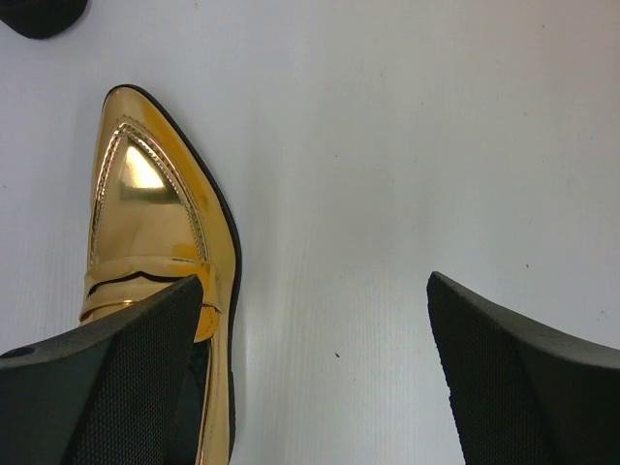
Is the surface at (x=74, y=323) nearer the camera than the surface at (x=39, y=361), or is it the reverse?
Answer:
The surface at (x=39, y=361).
Give the depth of the shiny gold loafer relative to the camera. Give it in centimetres. No need to be exact.
Answer:
About 25 centimetres.
how far between the surface at (x=540, y=130) and the surface at (x=256, y=232)
Give it in centimetres. No need to be exact.
Answer:
About 27 centimetres.
